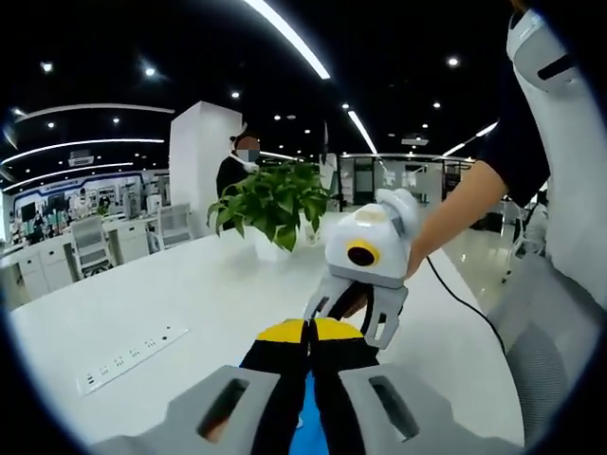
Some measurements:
> Can you tell if the potted plant at (270, 203) is more than 29cm away from the camera? (yes/no)
yes
> depth of the surface at (453, 272)
Report lengths in cm. Just the number.
48.9
> What's the camera depth reading for the surface at (344, 89)? Report lengths in cm. Just the number.
296.9
> How far is the surface at (443, 157) from where the picture was taken? Report lengths in cm. Just the number.
467.9
